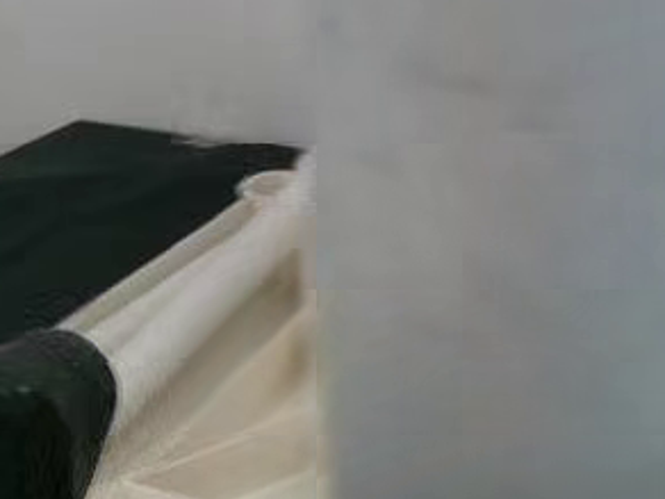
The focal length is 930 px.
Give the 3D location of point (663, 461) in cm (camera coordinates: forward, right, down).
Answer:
(7.3, 2.6, 1.7)

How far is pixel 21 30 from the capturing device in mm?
800

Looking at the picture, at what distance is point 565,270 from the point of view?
67 millimetres

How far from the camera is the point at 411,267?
2.81 inches

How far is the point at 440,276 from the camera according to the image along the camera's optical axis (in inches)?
2.76

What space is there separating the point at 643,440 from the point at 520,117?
1.13 inches

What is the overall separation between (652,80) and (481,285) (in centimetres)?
1.9

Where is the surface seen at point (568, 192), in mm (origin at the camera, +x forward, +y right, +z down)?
(64, 16, -4)

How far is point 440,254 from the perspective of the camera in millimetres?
69

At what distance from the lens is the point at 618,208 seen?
65mm

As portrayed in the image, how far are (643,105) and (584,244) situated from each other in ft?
0.036

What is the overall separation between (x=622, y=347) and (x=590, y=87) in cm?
2.1

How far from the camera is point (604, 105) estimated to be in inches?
2.39

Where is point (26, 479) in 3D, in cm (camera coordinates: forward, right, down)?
(7.4, -2.5, 1.9)

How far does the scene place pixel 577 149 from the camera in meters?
0.063

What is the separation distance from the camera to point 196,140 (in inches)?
31.59
